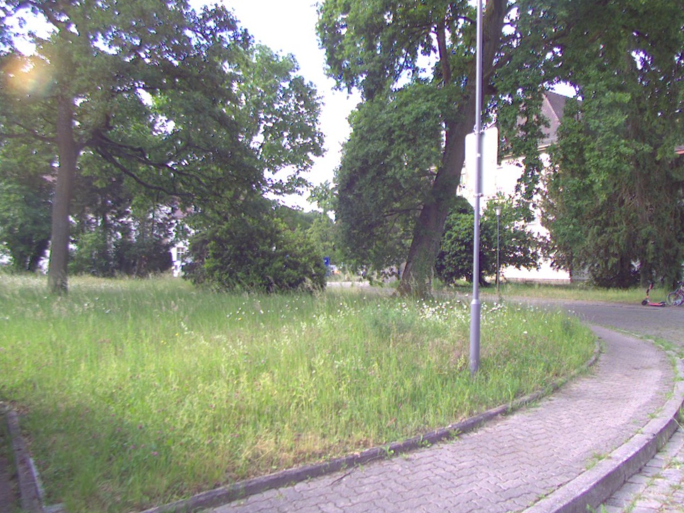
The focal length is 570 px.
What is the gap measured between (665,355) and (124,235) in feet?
138

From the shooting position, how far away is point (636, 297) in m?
28.6

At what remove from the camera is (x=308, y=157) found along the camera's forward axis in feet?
147

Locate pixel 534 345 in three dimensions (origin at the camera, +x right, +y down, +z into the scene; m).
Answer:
(2.74, 1.23, 8.01)

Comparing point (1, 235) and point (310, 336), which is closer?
point (310, 336)

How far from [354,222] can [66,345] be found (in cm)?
1448

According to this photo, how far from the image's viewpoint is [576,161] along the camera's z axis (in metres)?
15.0

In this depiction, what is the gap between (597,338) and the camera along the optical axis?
1142 cm

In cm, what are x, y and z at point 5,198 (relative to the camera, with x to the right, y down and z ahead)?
(-2417, -405, 4161)

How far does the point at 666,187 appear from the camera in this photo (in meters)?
32.1

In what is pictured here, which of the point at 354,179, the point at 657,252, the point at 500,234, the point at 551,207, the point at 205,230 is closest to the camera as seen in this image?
the point at 354,179

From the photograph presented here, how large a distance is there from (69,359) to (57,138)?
579 inches

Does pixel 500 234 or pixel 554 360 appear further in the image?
pixel 500 234

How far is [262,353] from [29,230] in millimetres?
40341

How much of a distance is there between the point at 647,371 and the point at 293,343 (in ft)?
18.0

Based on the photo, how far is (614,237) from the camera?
32.6 meters

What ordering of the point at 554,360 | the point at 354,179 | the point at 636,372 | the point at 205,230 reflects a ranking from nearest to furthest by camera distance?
the point at 554,360 < the point at 636,372 < the point at 354,179 < the point at 205,230

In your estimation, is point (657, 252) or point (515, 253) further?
point (515, 253)

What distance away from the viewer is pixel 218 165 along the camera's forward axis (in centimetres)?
2281

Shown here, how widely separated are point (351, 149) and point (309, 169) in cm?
2164

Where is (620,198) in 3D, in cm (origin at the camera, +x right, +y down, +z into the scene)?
(1847, -374, 3740)

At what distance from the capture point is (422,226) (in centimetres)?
2016

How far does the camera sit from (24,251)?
41.5 metres
